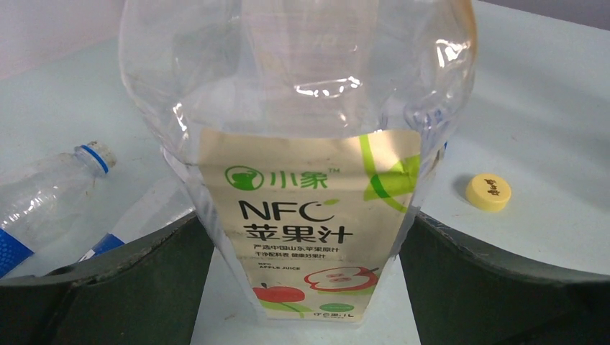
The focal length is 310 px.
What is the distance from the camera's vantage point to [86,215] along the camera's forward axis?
0.252m

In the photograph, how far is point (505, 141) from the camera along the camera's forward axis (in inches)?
11.13

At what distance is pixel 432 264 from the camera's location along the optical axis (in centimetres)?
10.4

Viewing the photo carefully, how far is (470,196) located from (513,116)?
125 millimetres

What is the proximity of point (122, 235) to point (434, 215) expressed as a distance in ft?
0.698

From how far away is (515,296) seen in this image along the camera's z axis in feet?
0.208

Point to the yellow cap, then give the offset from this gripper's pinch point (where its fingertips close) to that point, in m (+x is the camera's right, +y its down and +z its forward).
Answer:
[488,192], offset (0.140, -0.003, 0.084)

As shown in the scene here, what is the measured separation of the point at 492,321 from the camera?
0.234 ft

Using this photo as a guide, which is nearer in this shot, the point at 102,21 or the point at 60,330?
the point at 60,330

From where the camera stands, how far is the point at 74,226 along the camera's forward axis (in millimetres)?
245

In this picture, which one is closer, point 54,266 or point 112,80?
point 54,266

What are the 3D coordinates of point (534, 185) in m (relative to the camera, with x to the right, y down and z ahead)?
(0.185, 0.010, 0.249)

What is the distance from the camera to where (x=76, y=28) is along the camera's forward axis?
0.448 meters

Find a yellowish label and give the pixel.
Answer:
[306, 215]

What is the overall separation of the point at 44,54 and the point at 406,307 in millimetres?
561

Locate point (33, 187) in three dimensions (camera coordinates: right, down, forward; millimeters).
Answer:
(-204, 11, 228)

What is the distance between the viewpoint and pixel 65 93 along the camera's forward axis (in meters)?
0.378

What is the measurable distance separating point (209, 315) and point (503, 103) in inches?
13.12

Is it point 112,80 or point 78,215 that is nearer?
point 78,215
